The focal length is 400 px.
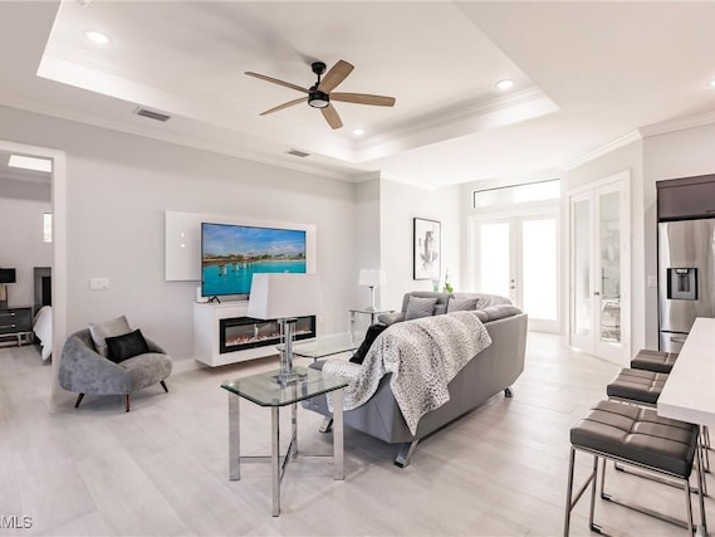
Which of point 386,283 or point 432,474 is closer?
point 432,474

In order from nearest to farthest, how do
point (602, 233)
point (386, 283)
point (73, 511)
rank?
point (73, 511), point (602, 233), point (386, 283)

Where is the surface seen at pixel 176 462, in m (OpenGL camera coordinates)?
(-1.20, -1.28, -2.60)

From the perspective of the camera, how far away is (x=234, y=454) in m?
2.37

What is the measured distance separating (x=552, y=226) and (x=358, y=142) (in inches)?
157

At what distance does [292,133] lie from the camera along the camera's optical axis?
4982 mm

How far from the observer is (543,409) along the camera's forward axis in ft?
11.8

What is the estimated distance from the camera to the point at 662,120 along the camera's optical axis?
14.1ft

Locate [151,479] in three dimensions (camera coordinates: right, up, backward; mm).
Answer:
(-1253, -1281, -2378)

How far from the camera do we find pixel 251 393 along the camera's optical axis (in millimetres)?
2197

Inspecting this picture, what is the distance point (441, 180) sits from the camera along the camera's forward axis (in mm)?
7111

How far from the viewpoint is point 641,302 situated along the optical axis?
466 cm

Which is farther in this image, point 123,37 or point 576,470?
point 123,37

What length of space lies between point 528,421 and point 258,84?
3933 millimetres

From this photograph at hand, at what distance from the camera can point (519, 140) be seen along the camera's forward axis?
16.2 feet

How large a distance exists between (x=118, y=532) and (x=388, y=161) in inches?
202

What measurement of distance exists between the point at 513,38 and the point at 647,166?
2912 millimetres

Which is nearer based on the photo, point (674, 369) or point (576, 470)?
point (674, 369)

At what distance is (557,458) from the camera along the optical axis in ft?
8.84

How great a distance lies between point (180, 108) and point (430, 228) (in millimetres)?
4901

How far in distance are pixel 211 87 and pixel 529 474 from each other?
4.25 metres

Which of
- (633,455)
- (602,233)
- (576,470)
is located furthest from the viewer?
(602,233)

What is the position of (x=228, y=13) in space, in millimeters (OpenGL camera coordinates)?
(-923, 1814, -2799)
